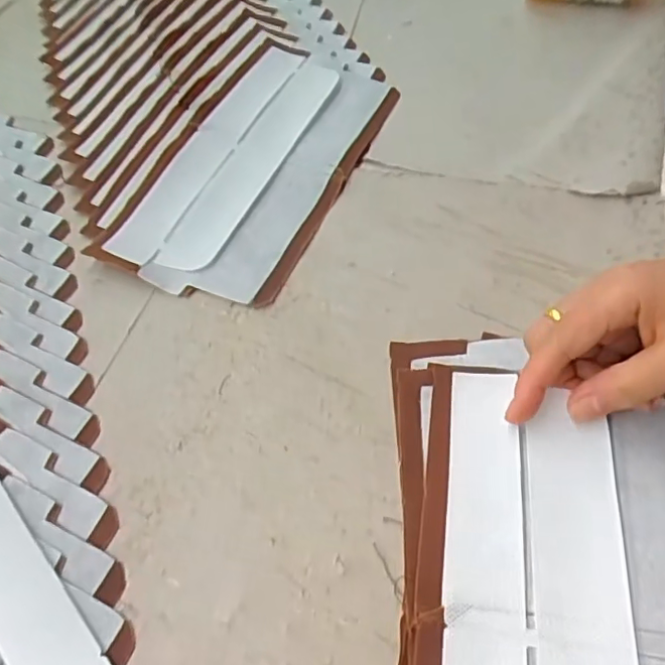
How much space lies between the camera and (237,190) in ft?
1.286

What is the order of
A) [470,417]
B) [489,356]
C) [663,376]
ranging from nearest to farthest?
1. [663,376]
2. [470,417]
3. [489,356]

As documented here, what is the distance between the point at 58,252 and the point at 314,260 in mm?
165

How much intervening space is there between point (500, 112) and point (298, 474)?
307 millimetres

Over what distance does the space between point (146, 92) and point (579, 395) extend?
1.260ft

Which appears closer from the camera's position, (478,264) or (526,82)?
(478,264)

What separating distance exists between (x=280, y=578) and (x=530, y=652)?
0.340 ft

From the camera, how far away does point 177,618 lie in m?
0.247

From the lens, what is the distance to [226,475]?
0.283 meters

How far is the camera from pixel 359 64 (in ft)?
1.534

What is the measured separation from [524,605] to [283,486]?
0.380 ft

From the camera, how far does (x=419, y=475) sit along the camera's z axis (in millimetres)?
270

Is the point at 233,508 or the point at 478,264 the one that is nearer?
the point at 233,508

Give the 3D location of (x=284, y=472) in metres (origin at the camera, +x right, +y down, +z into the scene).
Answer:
(-0.023, 0.068, 0.283)

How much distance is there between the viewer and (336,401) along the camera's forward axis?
0.303 metres

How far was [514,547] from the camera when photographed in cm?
23.9

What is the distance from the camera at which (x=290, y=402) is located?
30.4 centimetres

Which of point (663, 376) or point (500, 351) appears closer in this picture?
point (663, 376)

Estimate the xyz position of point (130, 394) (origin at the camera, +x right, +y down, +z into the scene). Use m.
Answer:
(-0.109, 0.034, 0.314)

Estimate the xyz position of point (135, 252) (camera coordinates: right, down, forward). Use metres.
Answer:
(-0.123, -0.050, 0.363)

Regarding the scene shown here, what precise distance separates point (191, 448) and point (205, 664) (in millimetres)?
96

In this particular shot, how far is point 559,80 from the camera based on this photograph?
1.457ft

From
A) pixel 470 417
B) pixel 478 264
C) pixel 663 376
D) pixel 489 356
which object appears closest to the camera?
pixel 663 376
